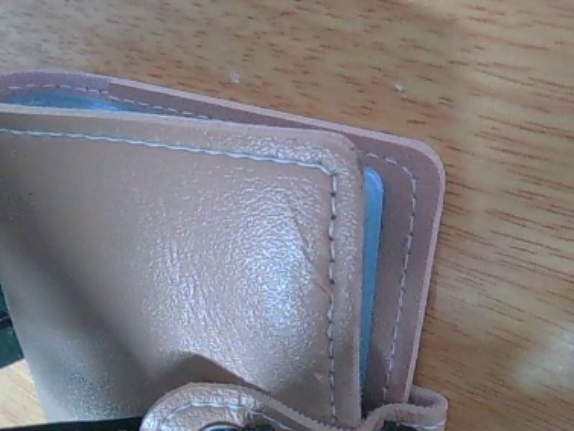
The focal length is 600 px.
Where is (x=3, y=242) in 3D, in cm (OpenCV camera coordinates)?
(-4.6, 0.5, 10.0)

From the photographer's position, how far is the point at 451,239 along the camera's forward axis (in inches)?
3.20

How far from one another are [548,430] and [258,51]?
0.228 feet

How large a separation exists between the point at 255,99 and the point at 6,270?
0.170ft

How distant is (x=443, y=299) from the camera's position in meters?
0.085

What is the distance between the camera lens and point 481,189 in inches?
3.01

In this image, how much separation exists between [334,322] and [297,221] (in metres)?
0.015

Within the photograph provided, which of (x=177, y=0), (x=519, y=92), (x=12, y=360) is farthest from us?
(x=12, y=360)

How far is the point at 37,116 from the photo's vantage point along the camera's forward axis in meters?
0.086

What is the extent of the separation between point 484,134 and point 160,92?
5.2cm

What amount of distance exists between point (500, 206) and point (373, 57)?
0.083 ft

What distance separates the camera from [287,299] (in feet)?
0.261

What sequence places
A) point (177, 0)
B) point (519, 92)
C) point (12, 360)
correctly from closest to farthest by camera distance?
point (519, 92) < point (177, 0) < point (12, 360)

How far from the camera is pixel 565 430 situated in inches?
3.23

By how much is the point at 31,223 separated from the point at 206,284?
0.031 m

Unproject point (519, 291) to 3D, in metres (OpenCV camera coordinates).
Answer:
(0.031, 0.010, 0.079)

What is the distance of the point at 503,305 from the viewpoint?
3.17 inches

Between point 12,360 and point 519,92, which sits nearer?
point 519,92

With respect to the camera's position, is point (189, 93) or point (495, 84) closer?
point (495, 84)

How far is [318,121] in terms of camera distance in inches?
3.39

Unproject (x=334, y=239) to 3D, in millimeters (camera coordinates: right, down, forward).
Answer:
(6, 3, 73)

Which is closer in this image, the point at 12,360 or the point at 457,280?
the point at 457,280

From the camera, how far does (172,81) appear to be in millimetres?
98
